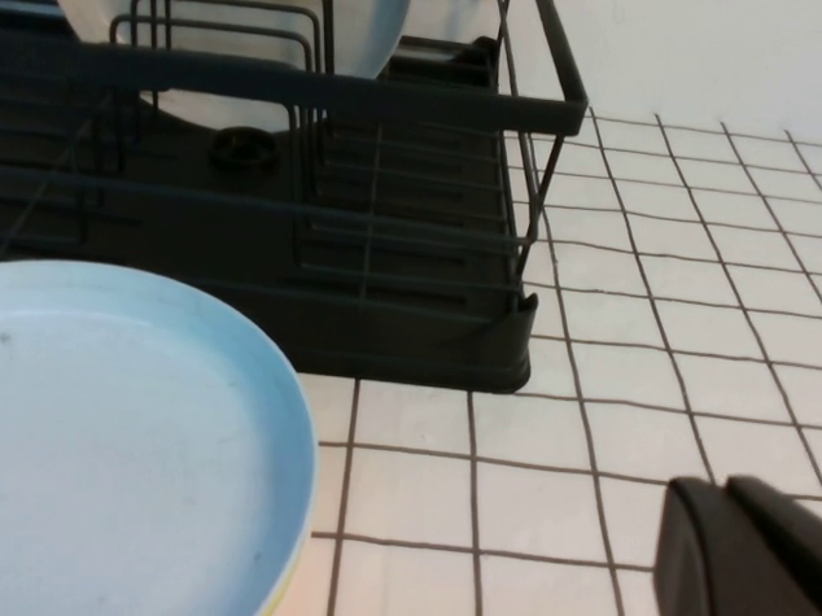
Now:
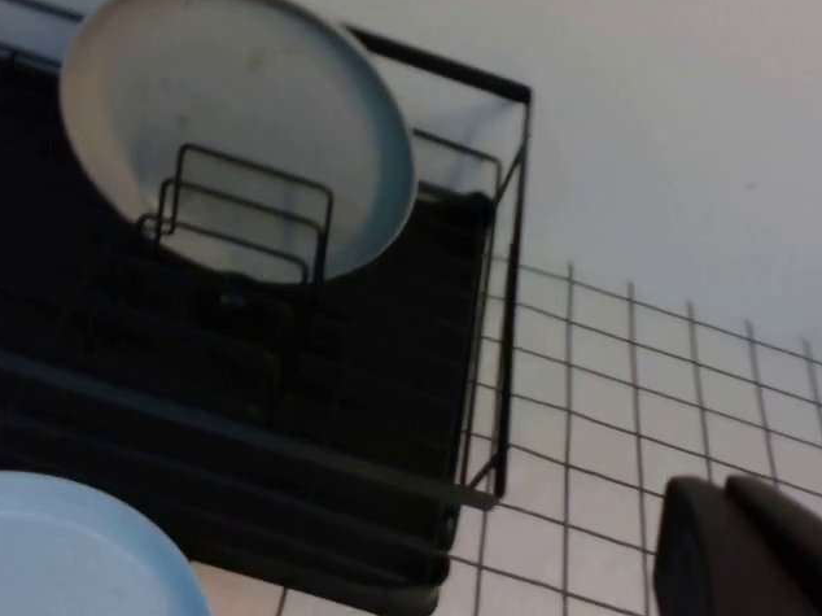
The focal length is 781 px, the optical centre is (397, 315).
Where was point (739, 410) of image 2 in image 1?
[803, 194]
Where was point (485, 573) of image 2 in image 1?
[575, 345]
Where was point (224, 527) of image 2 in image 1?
[277, 314]
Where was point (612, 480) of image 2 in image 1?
[688, 259]
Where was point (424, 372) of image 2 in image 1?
[460, 191]
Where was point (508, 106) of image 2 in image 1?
out of view
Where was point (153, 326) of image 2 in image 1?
[163, 174]
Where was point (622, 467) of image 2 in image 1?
[695, 248]
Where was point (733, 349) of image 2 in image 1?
[776, 150]
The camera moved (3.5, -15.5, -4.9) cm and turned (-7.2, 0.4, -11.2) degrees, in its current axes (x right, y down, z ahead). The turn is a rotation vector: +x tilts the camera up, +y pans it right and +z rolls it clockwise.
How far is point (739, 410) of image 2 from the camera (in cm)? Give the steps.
Same point in image 1: (803, 194)
Lens distortion: small
With the camera's turn undone = (803, 194) rotated by (7.2, -0.4, 11.2) degrees = (830, 176)
Disparity in y = 176 - 410 = -234 px
Pixels from centre = 176 - 315 = -139 px
Depth = (focal length × move down - pixels from centre × move ahead) / disparity = (781 × (-15.5) - (-139) × (-4.9)) / (-234) = (-12105.5 - 681.1) / (-234) = -12786.6 / (-234) = 54.6 cm
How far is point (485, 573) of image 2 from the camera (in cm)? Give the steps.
Same point in image 1: (575, 345)
Lens distortion: small
With the camera's turn undone = (575, 345) rotated by (7.2, -0.4, 11.2) degrees = (570, 281)
Disparity in y = 281 - 573 = -292 px
Pixels from centre = 281 - 315 = -34 px
Depth = (focal length × move down - pixels from centre × move ahead) / disparity = (781 × (-15.5) - (-34) × (-4.9)) / (-292) = (-12105.5 - 166.6) / (-292) = -12272.1 / (-292) = 42.0 cm
